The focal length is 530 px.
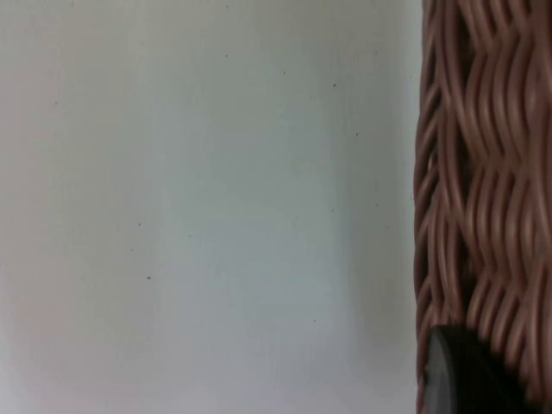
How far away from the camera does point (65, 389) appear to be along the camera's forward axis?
0.243 metres

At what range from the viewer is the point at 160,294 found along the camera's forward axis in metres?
0.258

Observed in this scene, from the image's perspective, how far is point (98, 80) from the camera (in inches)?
9.39

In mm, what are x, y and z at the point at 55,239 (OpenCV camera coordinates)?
(-99, 10, 236)

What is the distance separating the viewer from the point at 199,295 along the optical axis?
0.266 m

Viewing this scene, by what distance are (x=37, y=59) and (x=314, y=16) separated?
0.138m

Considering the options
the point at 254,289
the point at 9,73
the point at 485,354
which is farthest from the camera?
the point at 254,289

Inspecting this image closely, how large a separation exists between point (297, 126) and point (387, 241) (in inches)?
3.50

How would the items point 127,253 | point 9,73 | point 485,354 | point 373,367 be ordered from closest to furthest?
point 485,354, point 9,73, point 127,253, point 373,367

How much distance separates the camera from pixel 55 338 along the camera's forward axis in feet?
0.785

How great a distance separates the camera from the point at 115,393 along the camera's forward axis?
9.93 inches

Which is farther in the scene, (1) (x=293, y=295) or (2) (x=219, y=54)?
(1) (x=293, y=295)

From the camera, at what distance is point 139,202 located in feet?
0.821

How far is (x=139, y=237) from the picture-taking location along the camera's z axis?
251 mm

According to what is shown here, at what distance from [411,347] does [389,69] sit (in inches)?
6.59

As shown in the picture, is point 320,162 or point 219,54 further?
point 320,162

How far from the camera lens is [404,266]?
1.050 feet

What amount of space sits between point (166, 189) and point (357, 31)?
0.137 metres

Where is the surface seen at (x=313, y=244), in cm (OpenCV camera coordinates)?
(1.9, 1.6, 29.2)

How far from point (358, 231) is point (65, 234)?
15.6 centimetres

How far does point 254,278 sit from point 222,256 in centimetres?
2.2

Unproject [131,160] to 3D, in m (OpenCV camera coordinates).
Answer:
(-0.069, -0.026, 0.247)

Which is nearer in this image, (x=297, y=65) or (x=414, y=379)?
(x=297, y=65)
